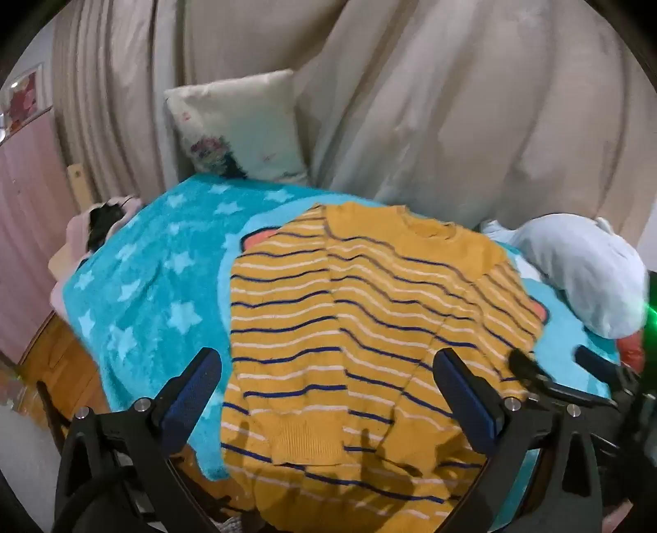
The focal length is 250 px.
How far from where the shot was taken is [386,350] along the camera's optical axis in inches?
10.98

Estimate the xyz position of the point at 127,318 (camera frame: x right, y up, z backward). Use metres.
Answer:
(-0.288, -0.063, -0.276)

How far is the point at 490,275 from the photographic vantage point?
356mm

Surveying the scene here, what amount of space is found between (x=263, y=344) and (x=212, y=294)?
0.381 ft

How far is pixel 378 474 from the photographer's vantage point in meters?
0.174

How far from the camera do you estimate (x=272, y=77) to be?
0.329 metres

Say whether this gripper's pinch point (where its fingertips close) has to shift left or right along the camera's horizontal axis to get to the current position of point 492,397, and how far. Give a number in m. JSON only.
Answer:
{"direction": "right", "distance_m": 0.057}

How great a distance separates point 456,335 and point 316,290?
181 mm

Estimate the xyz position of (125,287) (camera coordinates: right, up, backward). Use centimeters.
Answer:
(-32.8, -2.0, -31.4)

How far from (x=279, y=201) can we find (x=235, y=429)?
1.403 feet

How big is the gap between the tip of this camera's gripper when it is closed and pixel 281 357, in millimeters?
141

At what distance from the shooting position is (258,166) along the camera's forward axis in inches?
19.95

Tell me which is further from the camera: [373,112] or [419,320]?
[373,112]

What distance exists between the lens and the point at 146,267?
0.347 metres

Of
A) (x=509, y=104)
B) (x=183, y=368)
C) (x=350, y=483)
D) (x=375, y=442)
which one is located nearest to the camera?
(x=350, y=483)

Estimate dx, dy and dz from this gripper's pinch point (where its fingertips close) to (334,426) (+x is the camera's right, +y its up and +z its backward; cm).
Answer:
(0.7, -9.9, -6.3)

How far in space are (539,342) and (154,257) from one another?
0.661 m

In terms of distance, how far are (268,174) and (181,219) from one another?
218 mm

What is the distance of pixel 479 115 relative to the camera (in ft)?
1.104

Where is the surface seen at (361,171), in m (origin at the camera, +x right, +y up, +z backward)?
(0.076, 0.232, -0.529)

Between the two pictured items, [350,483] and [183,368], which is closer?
[350,483]

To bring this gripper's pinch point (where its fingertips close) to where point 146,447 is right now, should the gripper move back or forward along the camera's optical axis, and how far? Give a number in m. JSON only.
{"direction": "back", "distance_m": 0.087}

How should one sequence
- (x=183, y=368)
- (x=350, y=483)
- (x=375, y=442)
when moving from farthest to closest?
(x=183, y=368) → (x=375, y=442) → (x=350, y=483)

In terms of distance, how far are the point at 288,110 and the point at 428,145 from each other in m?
0.281

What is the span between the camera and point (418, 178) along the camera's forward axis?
49.0cm

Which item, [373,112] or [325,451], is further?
[373,112]

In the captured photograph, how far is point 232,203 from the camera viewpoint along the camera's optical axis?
488 millimetres
